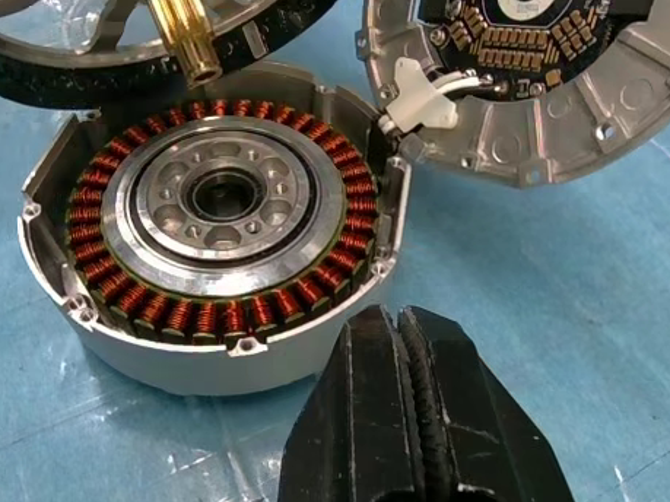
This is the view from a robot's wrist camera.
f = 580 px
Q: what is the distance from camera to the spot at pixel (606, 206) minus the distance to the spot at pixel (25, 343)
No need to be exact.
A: Approx. 0.04 meters.
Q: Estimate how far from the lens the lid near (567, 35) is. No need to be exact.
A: Approx. 0.12 meters.
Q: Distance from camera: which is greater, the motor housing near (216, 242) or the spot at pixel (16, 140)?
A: The spot at pixel (16, 140).
